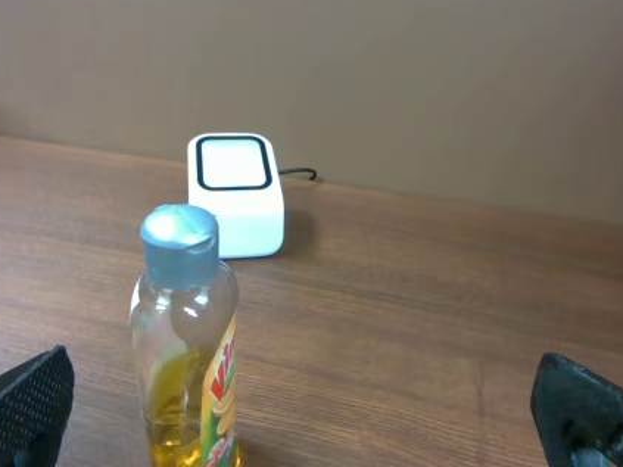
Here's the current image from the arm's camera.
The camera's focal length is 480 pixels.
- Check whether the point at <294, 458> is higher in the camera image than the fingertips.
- no
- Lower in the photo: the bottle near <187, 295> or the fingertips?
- the fingertips
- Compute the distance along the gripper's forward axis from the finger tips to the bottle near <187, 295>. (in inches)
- around 3.5 inches
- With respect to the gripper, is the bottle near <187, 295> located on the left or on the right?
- left
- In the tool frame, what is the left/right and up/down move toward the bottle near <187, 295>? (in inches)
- 1.9 inches to the left and 1.8 inches down
